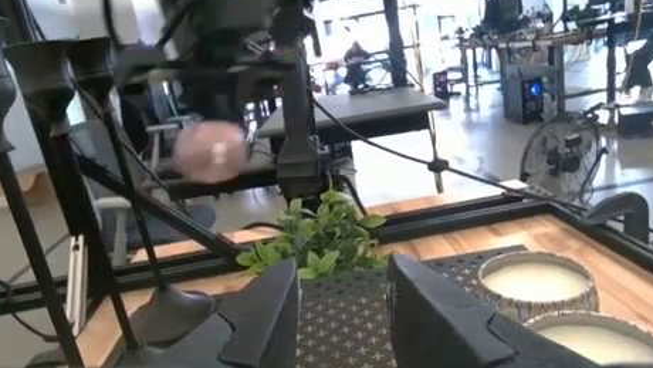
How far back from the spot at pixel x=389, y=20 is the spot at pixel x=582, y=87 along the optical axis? From the camera, the spot at pixel x=582, y=87 is more distant than the spot at pixel x=389, y=20 by 282.0 cm.
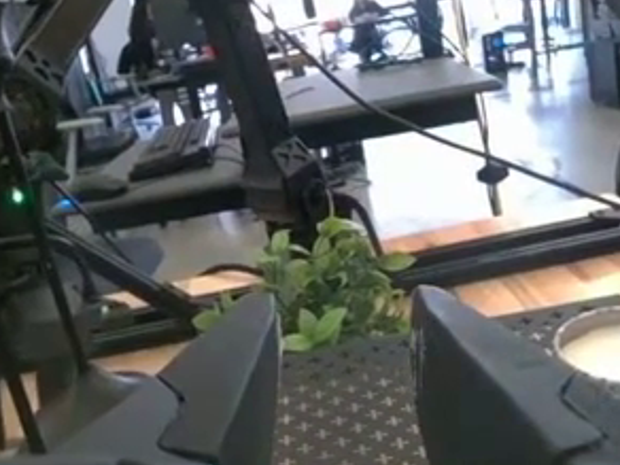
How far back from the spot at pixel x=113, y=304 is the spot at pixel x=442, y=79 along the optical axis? From the camera, the spot at pixel x=442, y=79 is more distant than the spot at pixel x=113, y=304 by 45.7 cm.
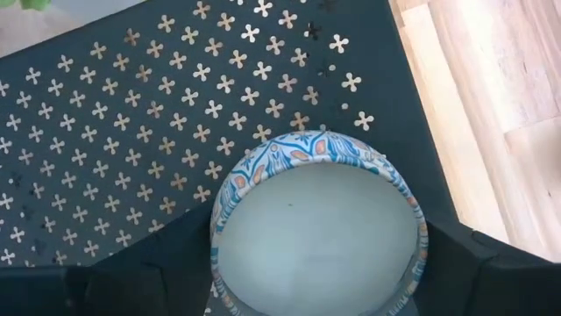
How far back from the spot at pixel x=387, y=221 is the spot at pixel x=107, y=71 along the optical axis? From the camera, the spot at pixel x=107, y=71 is more distant than the spot at pixel x=387, y=221 by 4.0 cm.
